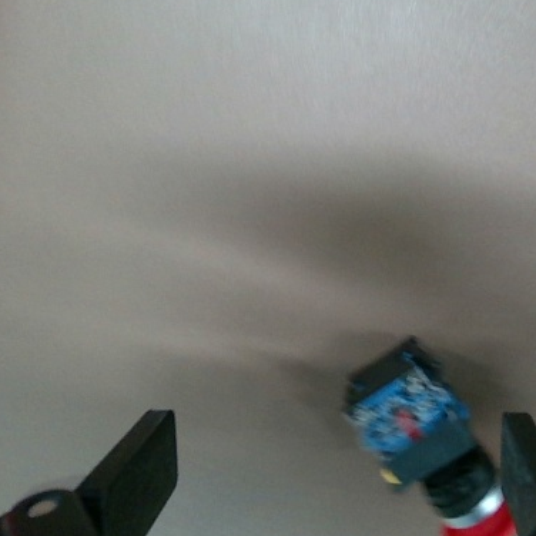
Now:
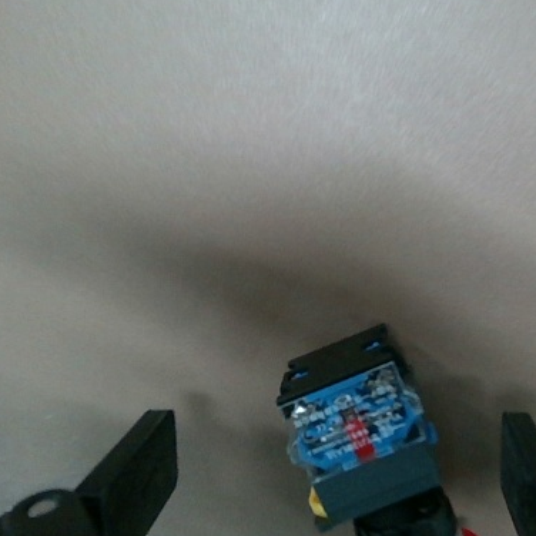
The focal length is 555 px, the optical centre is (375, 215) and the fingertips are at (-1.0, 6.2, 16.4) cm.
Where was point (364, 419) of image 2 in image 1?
[409, 412]
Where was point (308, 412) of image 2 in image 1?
[367, 414]
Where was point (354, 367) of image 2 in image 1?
[392, 374]
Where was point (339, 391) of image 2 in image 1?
[385, 395]
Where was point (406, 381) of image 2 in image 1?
[434, 379]
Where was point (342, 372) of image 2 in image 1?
[385, 380]
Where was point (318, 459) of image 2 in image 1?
[382, 445]
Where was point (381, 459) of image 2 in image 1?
[428, 438]
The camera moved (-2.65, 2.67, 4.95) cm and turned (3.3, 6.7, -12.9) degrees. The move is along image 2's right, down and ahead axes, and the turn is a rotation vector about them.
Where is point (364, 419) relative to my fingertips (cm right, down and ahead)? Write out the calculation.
In image 1: (409, 412)
Lens distortion: small
Without the rotation = (409, 412) rotated by (-3.3, -6.7, 12.9) degrees = (295, 445)
Parallax in x = 295 - 364 = -69 px
Pixels from centre = 295 - 375 = -80 px
Depth = (focal length * move right - pixels from centre * move ahead) / parallax = (555 * (-2.65) - (-80) * 4.95) / (-69) = (-1470.75 - (-396)) / (-69) = -1074.75 / (-69) = 15.6 cm
Right of the camera = (x - centre x) * depth / focal length = (364 - 375) * 15.6 / 555 = -0.3 cm
Down from the camera = (y - centre y) * depth / focal length = (419 - 215) * 15.6 / 555 = 5.7 cm
From the fingertips = (right, down, depth) - fingertips = (-0.3, 5.7, 15.6) - (-1.0, 6.2, 16.4) = (0.7, -0.5, -0.8) cm
Is that point where the fingertips would close? yes
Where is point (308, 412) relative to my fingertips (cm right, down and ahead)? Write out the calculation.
In image 1: (367, 414)
Lens distortion: small
Without the rotation = (367, 414) rotated by (-3.3, -6.7, 12.9) degrees = (252, 439)
Parallax in x = 252 - 308 = -56 px
Pixels from centre = 252 - 375 = -123 px
Depth = (focal length * move right - pixels from centre * move ahead) / parallax = (555 * (-2.65) - (-123) * 4.95) / (-56) = (-1470.75 - (-608.85)) / (-56) = -861.9 / (-56) = 15.4 cm
Right of the camera = (x - centre x) * depth / focal length = (308 - 375) * 15.4 / 555 = -1.9 cm
Down from the camera = (y - centre y) * depth / focal length = (412 - 215) * 15.4 / 555 = 5.5 cm
From the fingertips = (right, down, depth) - fingertips = (-1.9, 5.5, 15.4) - (-1.0, 6.2, 16.4) = (-0.9, -0.7, -1.0) cm
Is that point where the fingertips would close? yes
